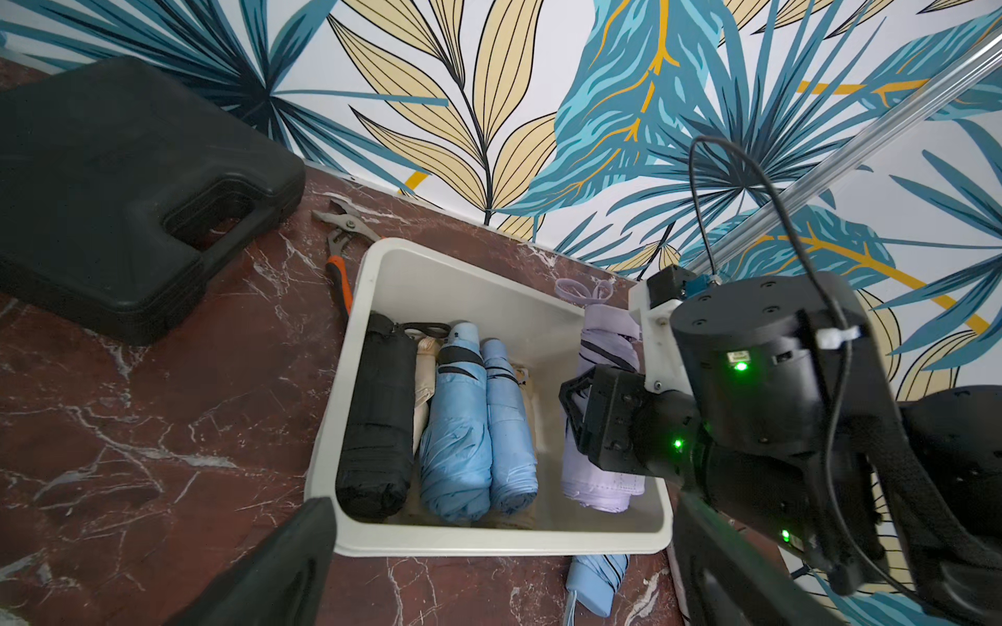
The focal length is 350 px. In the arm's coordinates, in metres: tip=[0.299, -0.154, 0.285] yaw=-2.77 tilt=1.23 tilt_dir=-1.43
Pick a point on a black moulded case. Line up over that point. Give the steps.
Black moulded case: at (124, 200)
Spot straight below the gripper: (359, 564)
Error right in the picture ≈ -0.221 m
Error up in the picture ≈ 0.221 m
Picture right, in the arm's axes = (cos(yaw), sin(yaw)) = (cos(-2.77), sin(-2.77)) = (-0.932, -0.363)
Picture up, in the arm's axes = (-sin(yaw), cos(yaw)) = (0.363, -0.932)
Move = error right · picture right + error up · picture up = -0.221 · (-0.932, -0.363) + 0.221 · (0.363, -0.932) = (0.286, -0.126) m
Target = tip + move = (0.299, -0.154) + (0.286, -0.126) = (0.585, -0.280) m
Distance to move = √(0.286² + (-0.126)²) = 0.313 m
Lined up already (within 0.02 m)? 0.313 ≥ 0.02, so no
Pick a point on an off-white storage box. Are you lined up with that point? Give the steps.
Off-white storage box: at (488, 541)
Spot straight below the gripper: (359, 564)
Error right in the picture ≈ 0.072 m
Error up in the picture ≈ 0.015 m
Picture right, in the arm's axes = (cos(yaw), sin(yaw)) = (cos(-2.77), sin(-2.77)) = (-0.932, -0.363)
Picture up, in the arm's axes = (-sin(yaw), cos(yaw)) = (0.363, -0.932)
Move = error right · picture right + error up · picture up = 0.072 · (-0.932, -0.363) + 0.015 · (0.363, -0.932) = (-0.062, -0.040) m
Target = tip + move = (0.299, -0.154) + (-0.062, -0.040) = (0.237, -0.194) m
Distance to move = √((-0.062)² + (-0.040)²) = 0.074 m
Lined up (within 0.02 m)? 0.074 ≥ 0.02, so no
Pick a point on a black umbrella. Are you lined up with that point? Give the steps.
Black umbrella: at (377, 412)
Spot straight below the gripper: (359, 564)
Error right in the picture ≈ -0.001 m
Error up in the picture ≈ 0.089 m
Picture right, in the arm's axes = (cos(yaw), sin(yaw)) = (cos(-2.77), sin(-2.77)) = (-0.932, -0.363)
Picture up, in the arm's axes = (-sin(yaw), cos(yaw)) = (0.363, -0.932)
Move = error right · picture right + error up · picture up = -0.001 · (-0.932, -0.363) + 0.089 · (0.363, -0.932) = (0.033, -0.083) m
Target = tip + move = (0.299, -0.154) + (0.033, -0.083) = (0.332, -0.237) m
Distance to move = √(0.033² + (-0.083)²) = 0.089 m
Lined up (within 0.02 m)? 0.089 ≥ 0.02, so no
